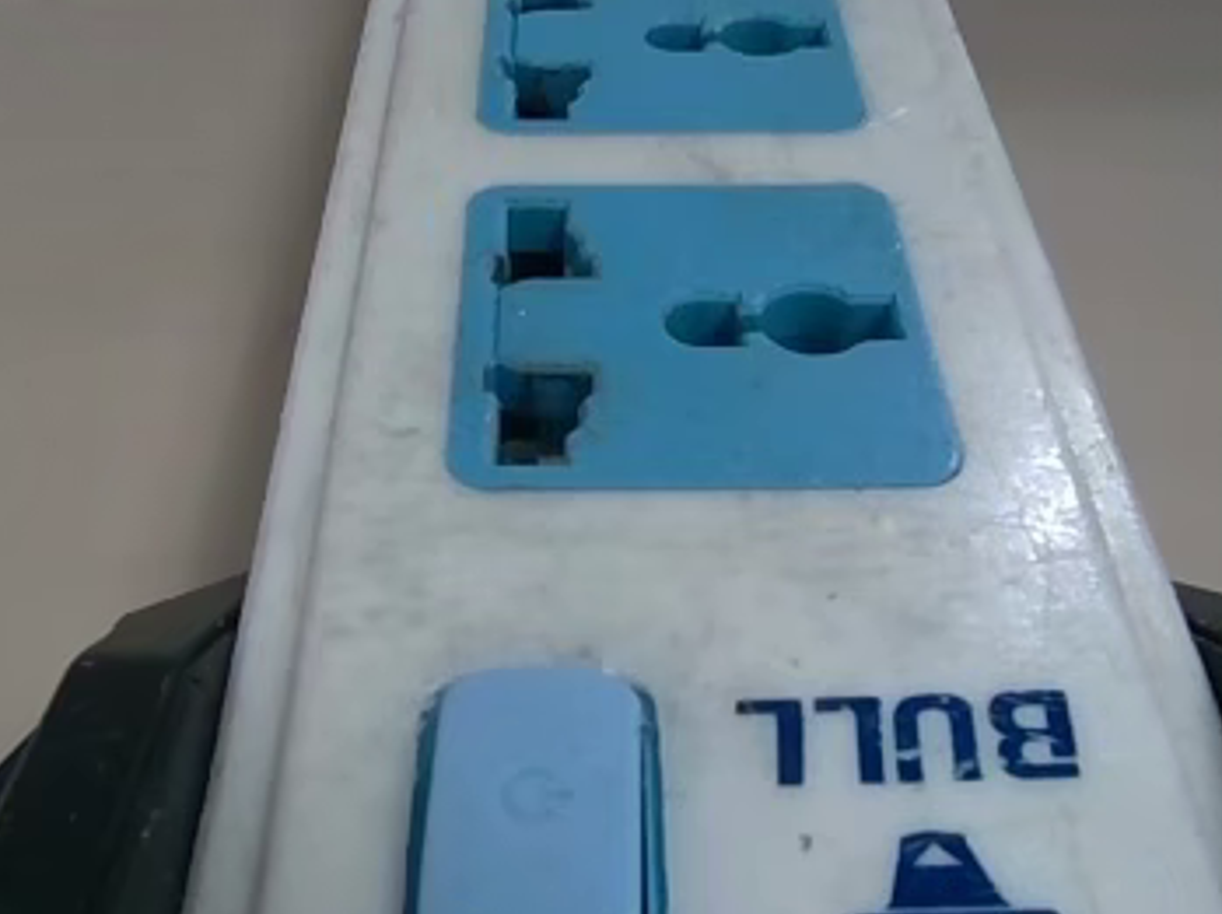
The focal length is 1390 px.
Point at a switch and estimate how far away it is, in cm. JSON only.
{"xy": [533, 772], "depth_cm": 6.8}
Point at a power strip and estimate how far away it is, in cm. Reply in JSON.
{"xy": [737, 884], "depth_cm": 6.7}
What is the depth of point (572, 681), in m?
0.071
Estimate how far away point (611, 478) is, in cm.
8.4
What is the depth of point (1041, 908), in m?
0.066
